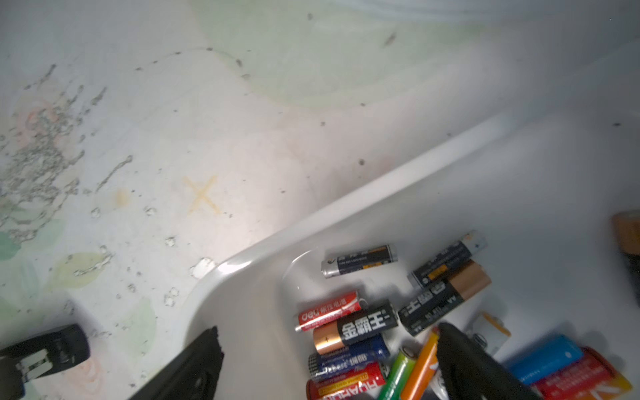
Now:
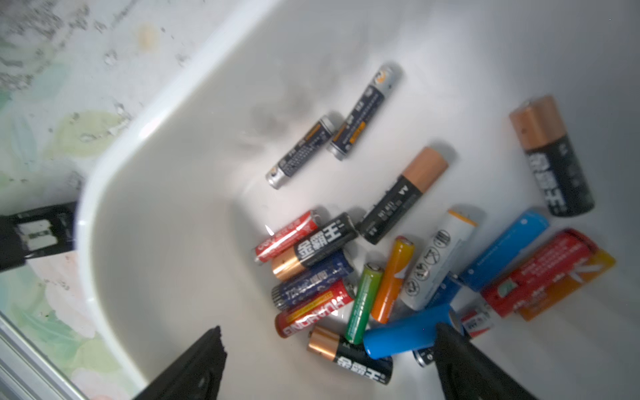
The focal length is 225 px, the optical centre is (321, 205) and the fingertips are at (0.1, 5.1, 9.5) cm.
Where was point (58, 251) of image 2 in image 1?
[54, 371]
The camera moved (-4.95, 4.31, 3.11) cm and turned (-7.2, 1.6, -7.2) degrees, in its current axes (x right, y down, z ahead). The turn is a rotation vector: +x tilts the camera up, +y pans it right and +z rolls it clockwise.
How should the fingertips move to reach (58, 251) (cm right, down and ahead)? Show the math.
Same point in image 1: (54, 371)
Lens distortion: small, but non-square pixels can throw off triangulation
Estimated depth ≈ 14.7 cm
Right of the camera ≈ -17.3 cm
Down from the camera ≈ 2.8 cm
From the fingertips = (right, down, depth) - fingertips = (-17.3, 2.8, 14.7) - (0.1, 5.1, 9.5) = (-17.4, -2.3, 5.2) cm
Between the fingers? no
